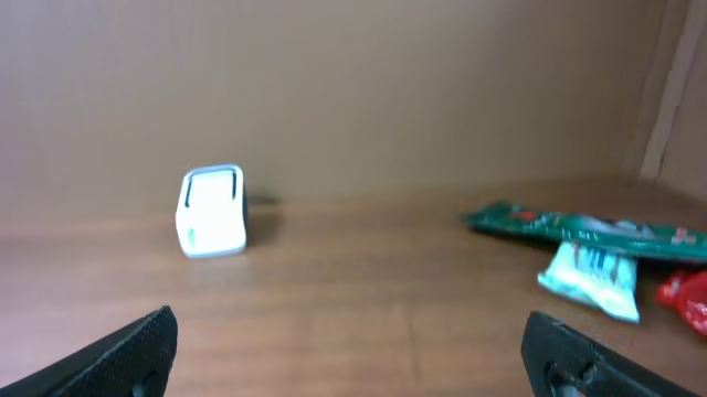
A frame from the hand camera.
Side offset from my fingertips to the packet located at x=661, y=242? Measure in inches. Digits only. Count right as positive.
12.4
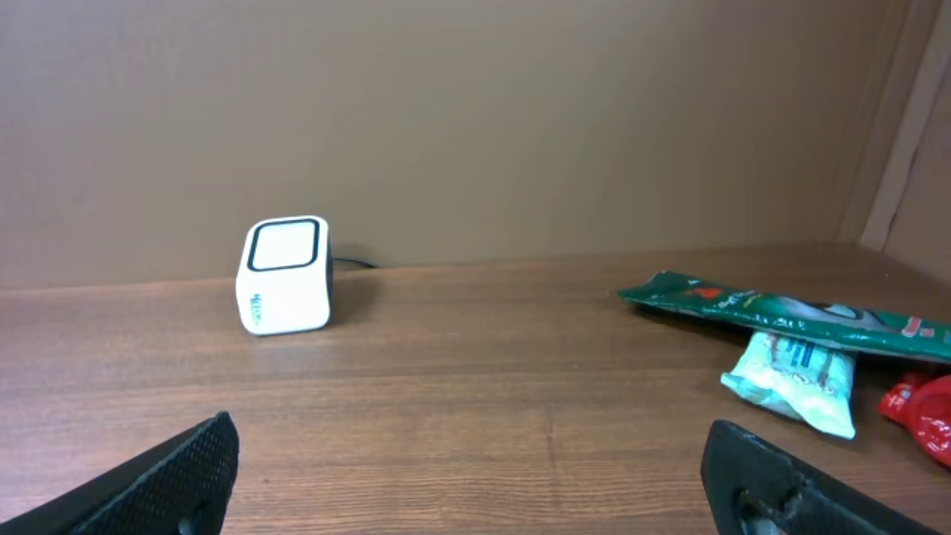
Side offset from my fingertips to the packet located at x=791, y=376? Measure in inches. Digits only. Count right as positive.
9.4
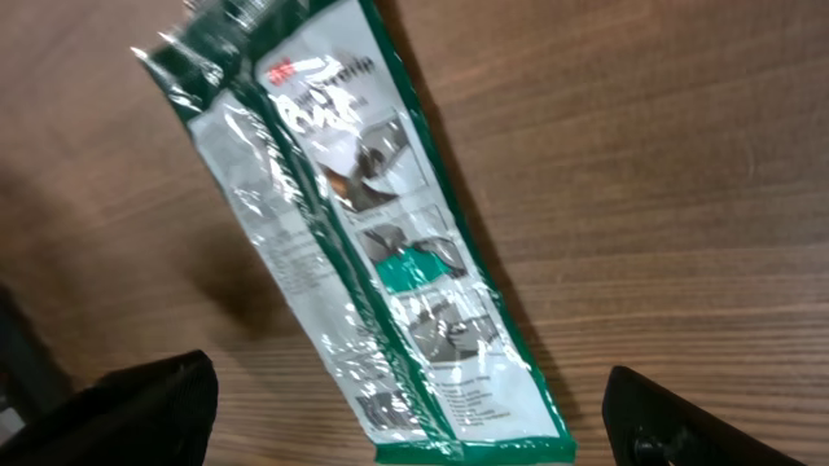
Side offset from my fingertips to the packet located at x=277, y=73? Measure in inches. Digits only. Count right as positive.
-2.5
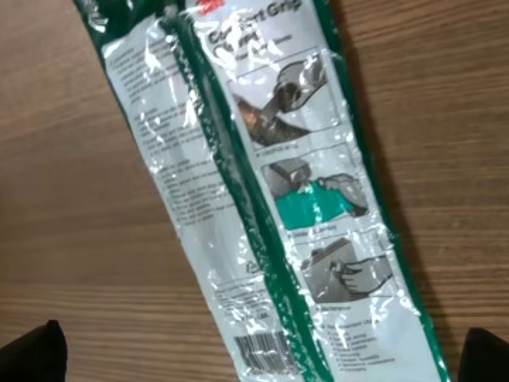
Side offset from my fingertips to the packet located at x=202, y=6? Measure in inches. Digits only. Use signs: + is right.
-1.2
